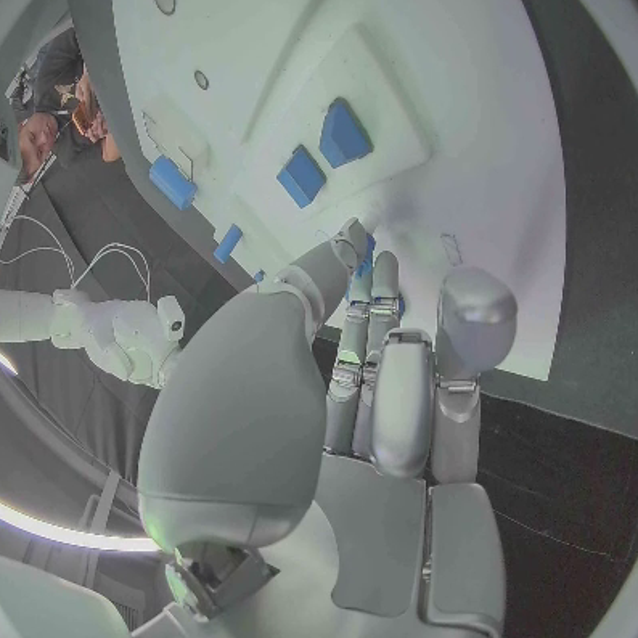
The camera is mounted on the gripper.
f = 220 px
> Depth comparison between point (376, 217) and point (130, 392): which is farther?
point (130, 392)
> distance from camera to point (277, 137), in mm? Number only.
117
> Compare point (423, 116) with point (405, 309): which one is closer to the camera?
point (423, 116)
> I want to know how far point (380, 113) is from the camera. Give it in mm. Number only.
75
> Find the distance between point (405, 135) and the camera. Give it in mm. Number only.
76
